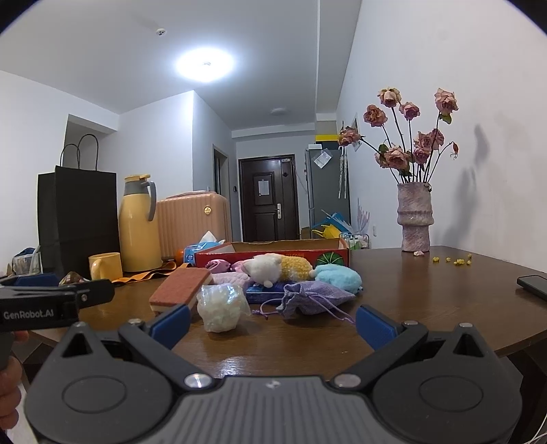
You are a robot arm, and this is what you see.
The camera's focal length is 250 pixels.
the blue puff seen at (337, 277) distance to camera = 1.3 ft
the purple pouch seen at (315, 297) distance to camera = 1.0 ft
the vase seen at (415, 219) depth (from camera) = 2.4 ft
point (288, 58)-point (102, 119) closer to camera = Point (288, 58)
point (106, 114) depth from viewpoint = 8.9 ft
